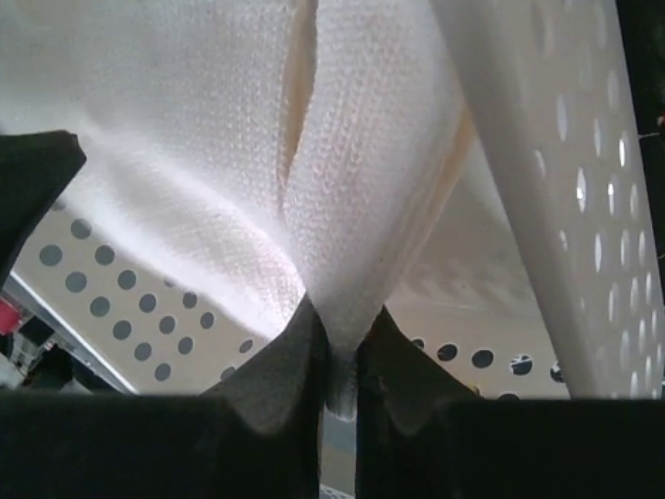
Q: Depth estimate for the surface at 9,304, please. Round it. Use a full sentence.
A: The surface at 9,304 is at a depth of 27 in.
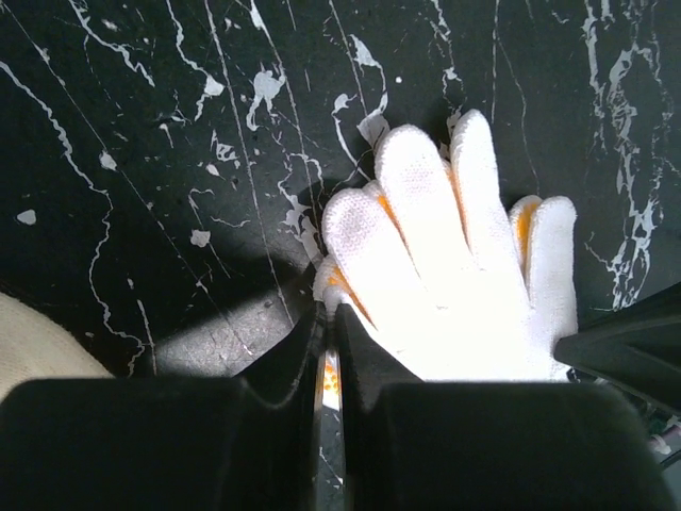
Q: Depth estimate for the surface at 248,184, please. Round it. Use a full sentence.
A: The surface at 248,184 is at a depth of 6 in.
